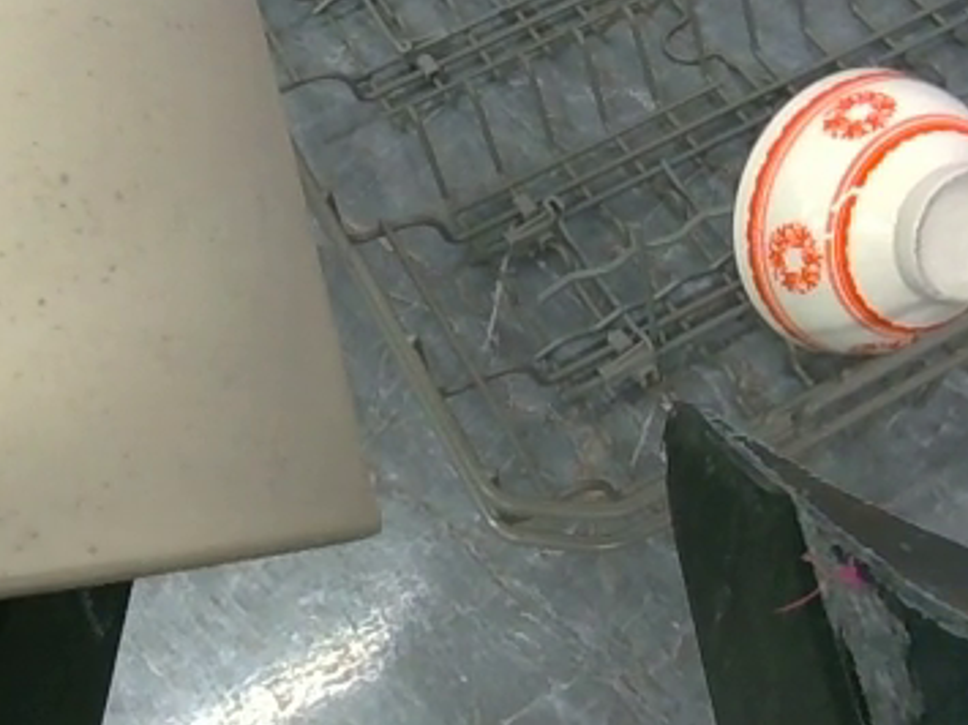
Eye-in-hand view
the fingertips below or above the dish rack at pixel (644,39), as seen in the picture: Below
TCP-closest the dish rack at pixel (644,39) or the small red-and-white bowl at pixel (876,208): The small red-and-white bowl
